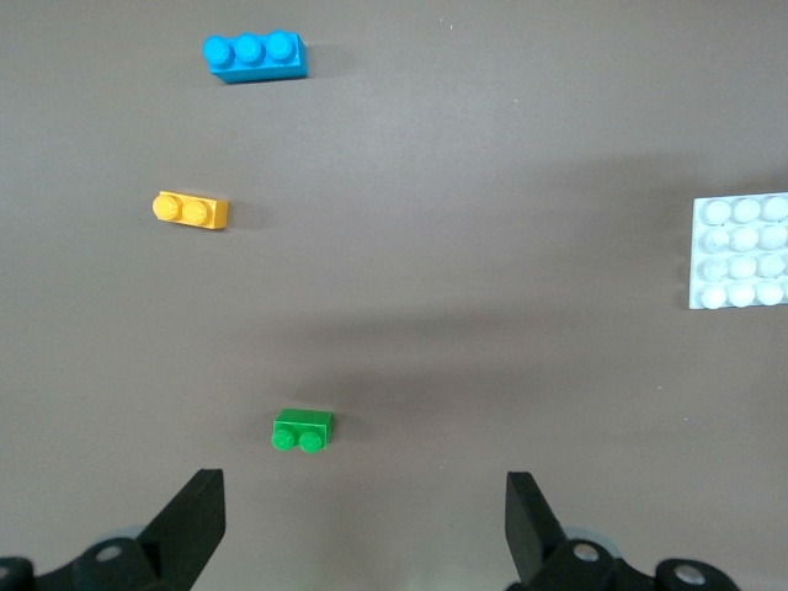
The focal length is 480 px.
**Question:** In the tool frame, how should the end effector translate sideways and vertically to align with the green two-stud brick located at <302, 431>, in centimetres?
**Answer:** left by 10; down by 12

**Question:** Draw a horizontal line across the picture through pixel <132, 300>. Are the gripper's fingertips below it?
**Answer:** yes

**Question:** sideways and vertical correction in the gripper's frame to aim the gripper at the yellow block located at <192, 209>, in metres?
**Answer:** left by 0.21; up by 0.13

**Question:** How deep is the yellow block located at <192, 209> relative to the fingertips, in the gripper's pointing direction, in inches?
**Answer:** 14

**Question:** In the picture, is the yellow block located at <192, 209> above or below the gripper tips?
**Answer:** above

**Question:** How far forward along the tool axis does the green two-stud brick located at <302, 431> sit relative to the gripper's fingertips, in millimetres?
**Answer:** 381

